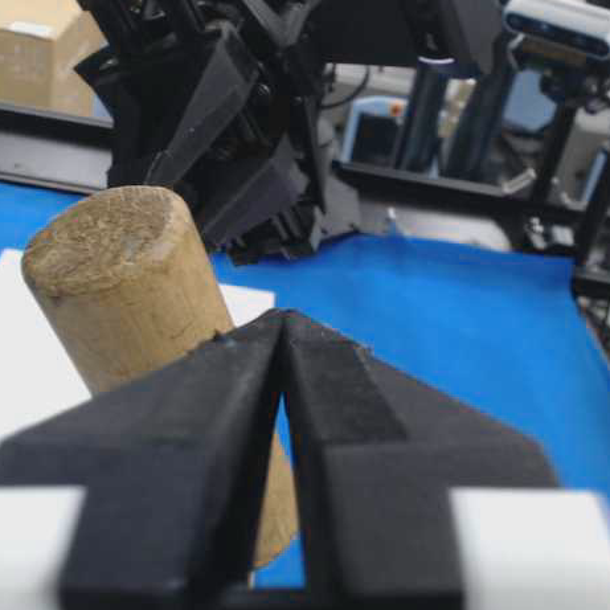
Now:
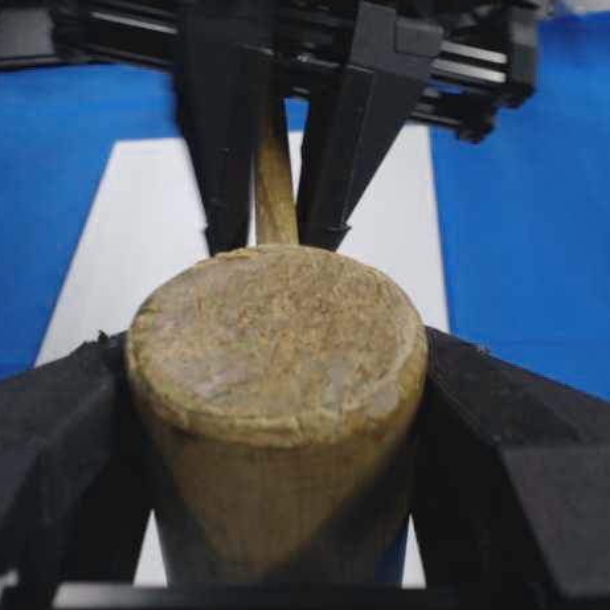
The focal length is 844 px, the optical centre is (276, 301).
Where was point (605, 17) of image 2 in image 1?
[426, 242]
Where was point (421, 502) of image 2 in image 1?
on the gripper
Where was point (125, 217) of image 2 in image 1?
[1, 312]
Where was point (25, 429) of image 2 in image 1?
on the gripper
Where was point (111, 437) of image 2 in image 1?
on the gripper
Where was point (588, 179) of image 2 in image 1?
[392, 359]
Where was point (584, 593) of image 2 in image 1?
on the gripper
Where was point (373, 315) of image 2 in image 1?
moved
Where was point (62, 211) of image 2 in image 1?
out of view
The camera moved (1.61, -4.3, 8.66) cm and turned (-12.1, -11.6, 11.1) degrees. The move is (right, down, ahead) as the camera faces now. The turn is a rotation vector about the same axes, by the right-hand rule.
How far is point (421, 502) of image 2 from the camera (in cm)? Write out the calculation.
Same point in image 1: it moves with the camera, so can't triangulate
Depth by eye ≈ 13.0 cm
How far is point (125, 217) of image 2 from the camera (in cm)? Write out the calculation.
Same point in image 1: (1, 312)
Lens distortion: small
With the camera's turn undone = (1, 312) rotated by (12.1, 11.6, -11.1) degrees = (168, 171)
Shift in y = 171 - 217 = -46 px
Pixels from centre = 171 - 301 = -130 px
Depth = (focal length · move down - pixels from centre · move ahead) / shift = (844 · (-4.3) - (-130) · 8.66) / (-46) = (-3629.2 - (-1125.8)) / (-46) = -2503.4 / (-46) = 54.4 cm
